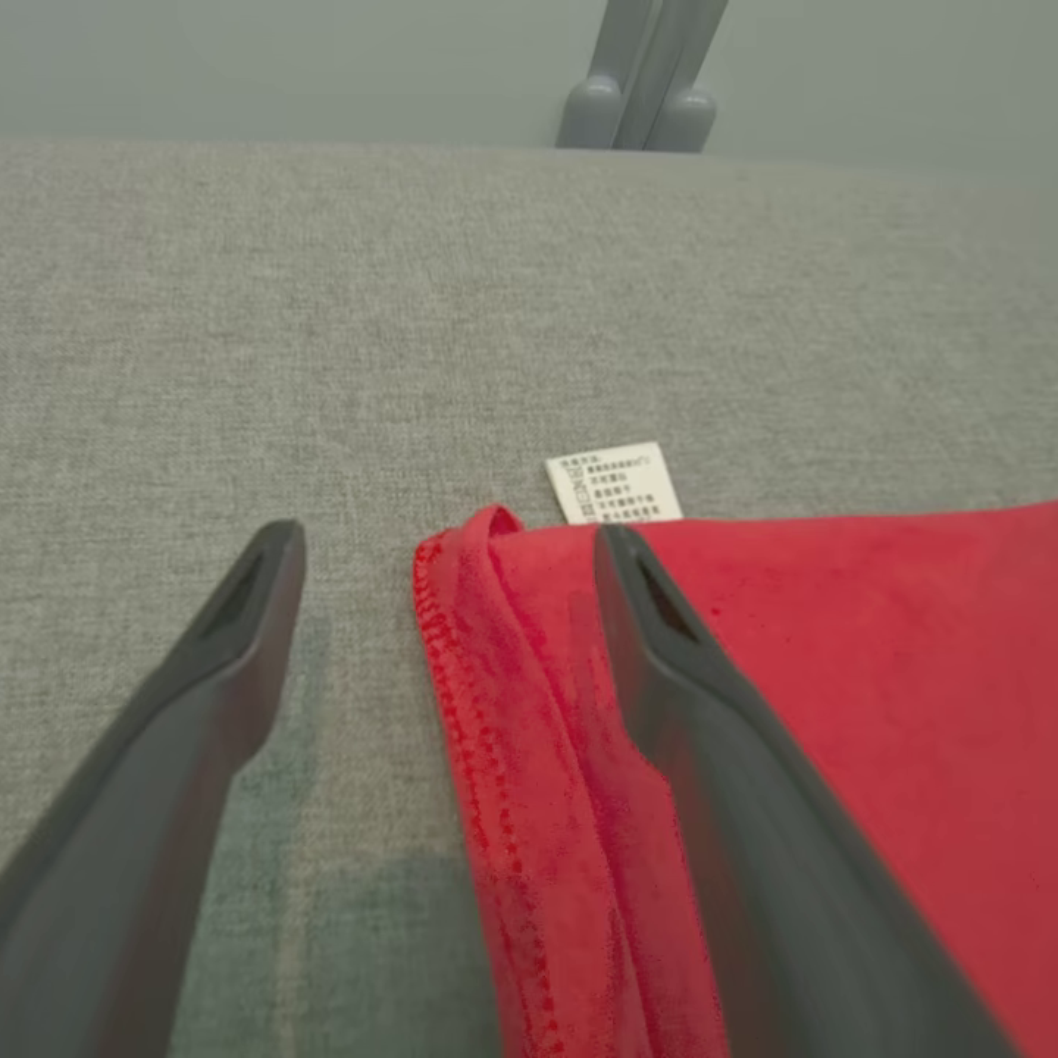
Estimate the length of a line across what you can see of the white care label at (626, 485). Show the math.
True span ≈ 2.6 cm
Edges: (555, 496), (670, 479)
Apparent span = √((670 - 555)² + (496 - 479)²) = 116 px
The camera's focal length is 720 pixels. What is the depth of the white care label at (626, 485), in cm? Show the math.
Depth = focal length × true span / apparent span = 720 × 2.6 / 116 = 16.1 cm
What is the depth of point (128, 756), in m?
0.068
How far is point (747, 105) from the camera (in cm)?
50.7
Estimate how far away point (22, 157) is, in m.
0.199
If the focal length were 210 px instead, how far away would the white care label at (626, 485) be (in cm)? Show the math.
Depth = focal length × true span / apparent span = 210 × 2.6 / 116 = 4.7 cm
